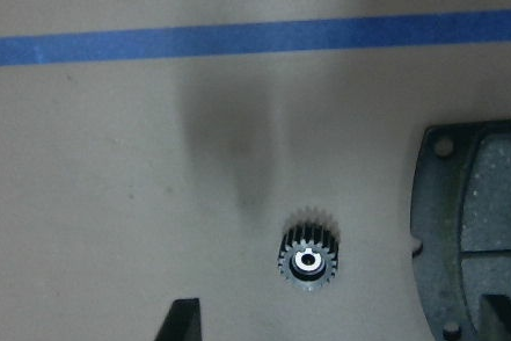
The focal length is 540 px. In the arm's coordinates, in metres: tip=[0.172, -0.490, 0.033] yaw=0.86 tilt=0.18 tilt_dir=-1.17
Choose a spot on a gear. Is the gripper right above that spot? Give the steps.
Gear: pixel (307, 256)
Spot straight below the gripper: (339, 258)
Offset right in the picture ≈ -0.011 m
Offset up in the picture ≈ -0.001 m
Picture right, in the arm's axes = (cos(yaw), sin(yaw)) = (cos(0.86), sin(0.86)) = (0.652, 0.758)
Picture up, in the arm's axes = (-sin(yaw), cos(yaw)) = (-0.758, 0.652)
Move = offset right · picture right + offset up · picture up = -0.011 · (0.652, 0.758) + (-0.001) · (-0.758, 0.652) = (-0.006, -0.009) m
Target = tip + move = (0.172, -0.490) + (-0.006, -0.009) = (0.166, -0.499) m
Distance to move = √((-0.006)² + (-0.009)²) = 0.011 m
Lined up (within 0.02 m)? 0.011 < 0.02, so yes
